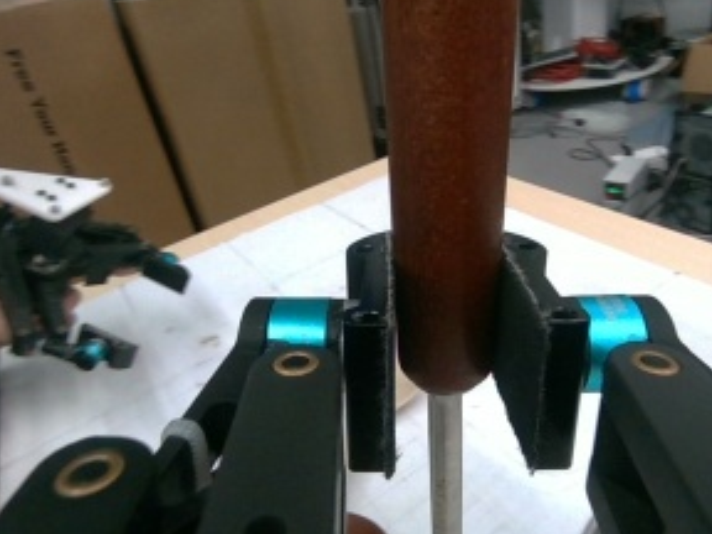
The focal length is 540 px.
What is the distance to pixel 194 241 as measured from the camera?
0.702 m

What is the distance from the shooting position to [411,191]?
0.274 ft

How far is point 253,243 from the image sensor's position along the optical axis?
0.631 metres

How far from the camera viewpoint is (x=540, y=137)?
2.520 metres

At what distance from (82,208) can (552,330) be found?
41.5cm

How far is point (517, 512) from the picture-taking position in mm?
285

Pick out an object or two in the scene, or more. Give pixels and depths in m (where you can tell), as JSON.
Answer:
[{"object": "handle", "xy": [451, 147], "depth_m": 0.078}, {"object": "thin metal shaft", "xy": [446, 468]}]

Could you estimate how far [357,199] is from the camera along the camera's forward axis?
2.233ft

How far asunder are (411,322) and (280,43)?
201.0 cm

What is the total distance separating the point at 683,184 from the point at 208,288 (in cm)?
154.1

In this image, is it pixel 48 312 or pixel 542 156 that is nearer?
pixel 48 312

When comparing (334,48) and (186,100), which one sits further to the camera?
(334,48)

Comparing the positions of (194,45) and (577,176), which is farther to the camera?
(577,176)

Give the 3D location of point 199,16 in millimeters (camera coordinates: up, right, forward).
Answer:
(815, -507, 1752)

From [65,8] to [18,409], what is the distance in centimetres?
160.7

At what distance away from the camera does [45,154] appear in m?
1.746

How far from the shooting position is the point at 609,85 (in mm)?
2651

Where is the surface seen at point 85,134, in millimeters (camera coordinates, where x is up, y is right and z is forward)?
(432, -879, 1787)
